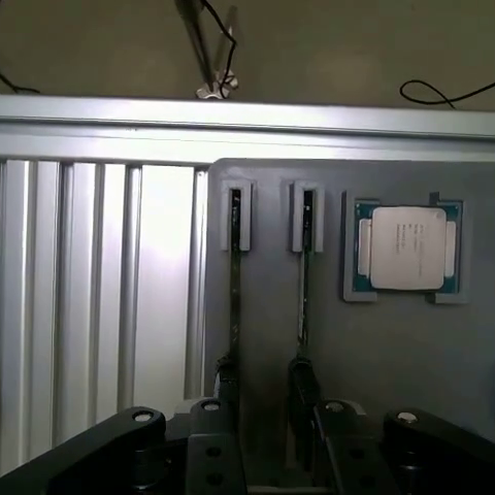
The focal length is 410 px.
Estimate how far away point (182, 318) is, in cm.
23.2
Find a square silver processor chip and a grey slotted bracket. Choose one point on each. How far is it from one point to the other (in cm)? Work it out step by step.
Square silver processor chip: pixel (407, 236), depth ≈ 20.3 cm
Grey slotted bracket: pixel (299, 186), depth ≈ 19.6 cm
Gap across the image ≈ 6.1 cm
Depth gap = 20.3 - 19.6 = 0.7 cm
Straight-line distance = √(gap across the image² + depth gap²) = √(6.1² + 0.7²) = 6.1 cm
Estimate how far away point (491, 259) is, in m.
0.215
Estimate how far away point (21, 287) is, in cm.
23.5
